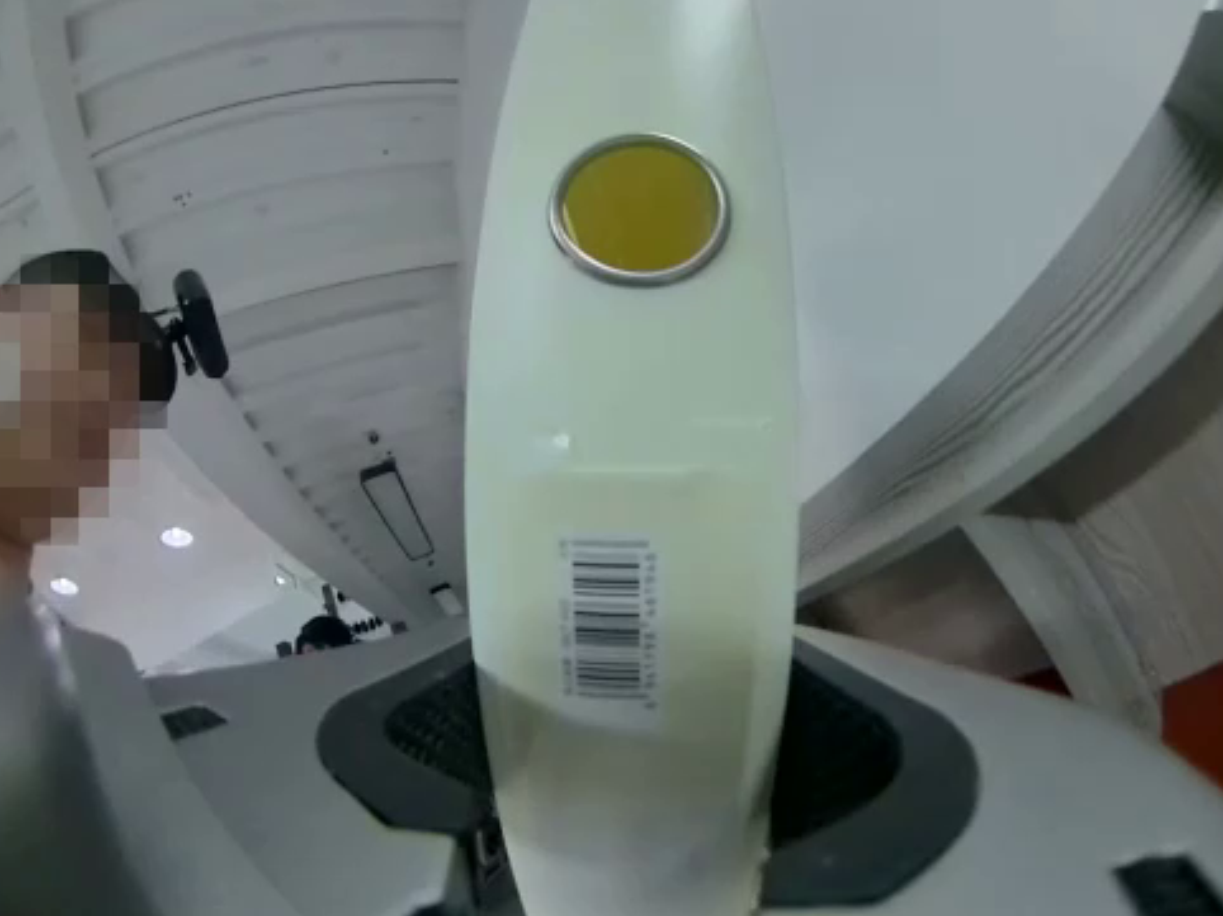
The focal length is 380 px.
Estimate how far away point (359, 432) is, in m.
1.946
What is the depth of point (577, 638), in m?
0.079
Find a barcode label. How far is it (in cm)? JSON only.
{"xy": [612, 617], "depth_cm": 7.9}
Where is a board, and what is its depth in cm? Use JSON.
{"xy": [638, 427], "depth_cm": 8.2}
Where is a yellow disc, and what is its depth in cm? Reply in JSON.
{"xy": [640, 209], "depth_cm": 8.2}
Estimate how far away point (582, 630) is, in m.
0.079
